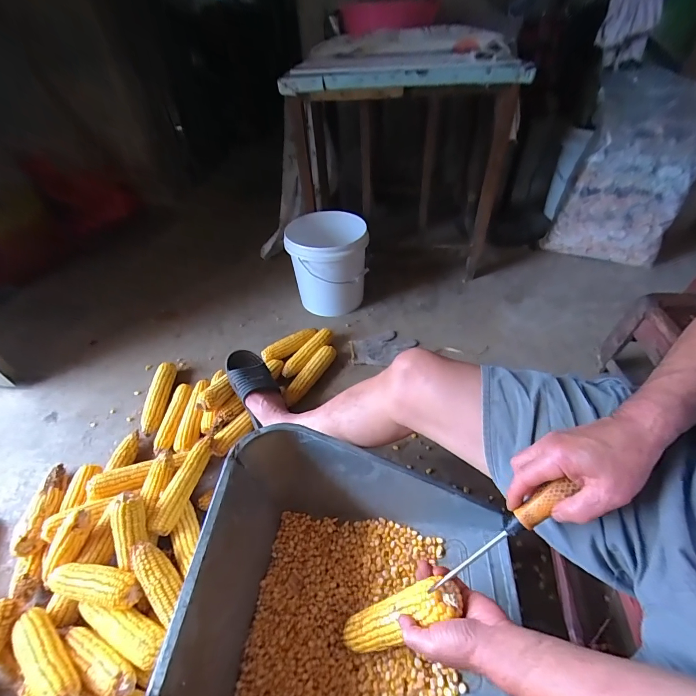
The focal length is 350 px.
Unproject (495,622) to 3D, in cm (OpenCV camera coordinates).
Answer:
(16.2, 30.1, 38.2)

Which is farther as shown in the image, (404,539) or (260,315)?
(260,315)

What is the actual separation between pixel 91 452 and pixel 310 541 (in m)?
0.662

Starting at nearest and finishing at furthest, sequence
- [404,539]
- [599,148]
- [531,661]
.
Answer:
[531,661] → [404,539] → [599,148]

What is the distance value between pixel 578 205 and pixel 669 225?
0.302 meters

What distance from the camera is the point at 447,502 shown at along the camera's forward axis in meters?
0.615

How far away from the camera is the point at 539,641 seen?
338mm

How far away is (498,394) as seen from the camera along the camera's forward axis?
44.7 centimetres

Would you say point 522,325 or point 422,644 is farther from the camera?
point 522,325

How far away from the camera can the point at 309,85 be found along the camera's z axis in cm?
113.6

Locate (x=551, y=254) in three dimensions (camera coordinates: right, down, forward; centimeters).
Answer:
(85.0, -39.0, 145.4)

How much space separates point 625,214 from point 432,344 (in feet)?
2.893

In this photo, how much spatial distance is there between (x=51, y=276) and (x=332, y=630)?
2293mm

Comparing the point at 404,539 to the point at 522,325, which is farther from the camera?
the point at 522,325

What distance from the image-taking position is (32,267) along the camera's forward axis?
186.0 cm

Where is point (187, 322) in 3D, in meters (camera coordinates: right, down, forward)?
(-0.601, -0.094, 1.305)

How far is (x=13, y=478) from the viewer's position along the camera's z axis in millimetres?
895

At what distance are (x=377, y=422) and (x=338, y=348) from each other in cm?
56.5

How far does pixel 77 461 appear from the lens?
0.916 meters

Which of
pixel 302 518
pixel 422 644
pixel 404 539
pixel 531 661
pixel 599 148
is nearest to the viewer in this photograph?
pixel 531 661

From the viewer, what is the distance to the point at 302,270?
1.146 metres

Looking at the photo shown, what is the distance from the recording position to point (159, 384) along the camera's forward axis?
1.012 metres

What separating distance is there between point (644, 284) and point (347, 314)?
3.397 ft
